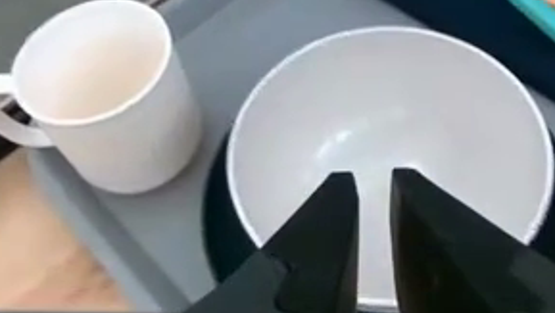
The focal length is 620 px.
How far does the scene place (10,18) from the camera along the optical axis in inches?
69.82

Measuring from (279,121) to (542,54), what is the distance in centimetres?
18.9

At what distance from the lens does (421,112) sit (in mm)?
339

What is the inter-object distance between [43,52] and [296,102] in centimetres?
14.2

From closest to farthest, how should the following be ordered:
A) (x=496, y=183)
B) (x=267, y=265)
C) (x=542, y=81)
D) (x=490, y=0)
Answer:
(x=267, y=265) → (x=496, y=183) → (x=542, y=81) → (x=490, y=0)

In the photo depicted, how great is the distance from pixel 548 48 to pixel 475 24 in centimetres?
5.1

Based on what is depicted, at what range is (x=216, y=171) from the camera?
1.158 feet

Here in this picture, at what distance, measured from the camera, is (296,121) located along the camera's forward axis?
0.334m

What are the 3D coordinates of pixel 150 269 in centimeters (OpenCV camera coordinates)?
(-6.9, 6.2, 35.9)

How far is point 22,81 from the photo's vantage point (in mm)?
333

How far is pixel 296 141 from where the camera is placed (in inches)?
13.22

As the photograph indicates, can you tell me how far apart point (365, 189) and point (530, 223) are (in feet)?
0.334

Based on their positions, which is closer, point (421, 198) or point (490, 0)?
point (421, 198)

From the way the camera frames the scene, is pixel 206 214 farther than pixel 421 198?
Yes

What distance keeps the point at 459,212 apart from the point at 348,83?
25.6cm

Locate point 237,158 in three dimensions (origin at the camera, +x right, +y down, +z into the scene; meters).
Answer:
(-0.019, 0.000, 0.303)

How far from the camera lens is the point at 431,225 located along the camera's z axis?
8.1cm

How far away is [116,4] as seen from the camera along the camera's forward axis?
0.352 metres

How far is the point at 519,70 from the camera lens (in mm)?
388

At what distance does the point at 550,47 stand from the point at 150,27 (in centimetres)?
25.3

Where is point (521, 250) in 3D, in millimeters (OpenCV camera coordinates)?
(29, 11, 74)

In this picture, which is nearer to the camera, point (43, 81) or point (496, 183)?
point (496, 183)

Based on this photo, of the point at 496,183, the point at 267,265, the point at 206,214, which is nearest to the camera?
the point at 267,265
